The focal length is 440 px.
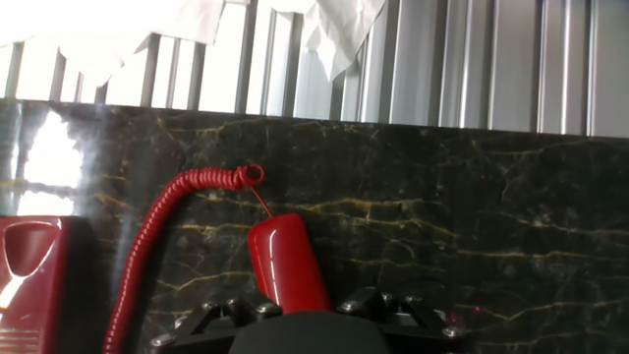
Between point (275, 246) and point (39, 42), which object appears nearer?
point (275, 246)

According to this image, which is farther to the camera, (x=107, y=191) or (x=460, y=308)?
(x=107, y=191)

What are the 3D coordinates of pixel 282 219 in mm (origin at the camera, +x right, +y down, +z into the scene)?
(-26, 35, 329)

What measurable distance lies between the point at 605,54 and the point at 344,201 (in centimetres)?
24.1

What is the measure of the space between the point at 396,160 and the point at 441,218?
0.057 m

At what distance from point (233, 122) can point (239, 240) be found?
9.6 cm

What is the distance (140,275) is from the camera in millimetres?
345

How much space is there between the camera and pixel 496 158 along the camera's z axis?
35.2 centimetres

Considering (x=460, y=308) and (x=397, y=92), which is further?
(x=397, y=92)

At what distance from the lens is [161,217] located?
349 mm

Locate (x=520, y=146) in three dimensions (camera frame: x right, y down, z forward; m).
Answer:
(0.160, -0.021, 0.352)

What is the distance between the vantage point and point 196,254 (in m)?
0.355

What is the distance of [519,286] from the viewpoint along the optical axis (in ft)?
1.117

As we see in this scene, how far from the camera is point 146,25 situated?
37.8 centimetres

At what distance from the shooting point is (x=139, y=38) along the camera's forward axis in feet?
1.238

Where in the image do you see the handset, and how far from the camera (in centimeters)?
[285, 261], 31.6 centimeters

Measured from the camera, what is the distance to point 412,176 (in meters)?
0.353

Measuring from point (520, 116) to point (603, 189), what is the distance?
0.084 m
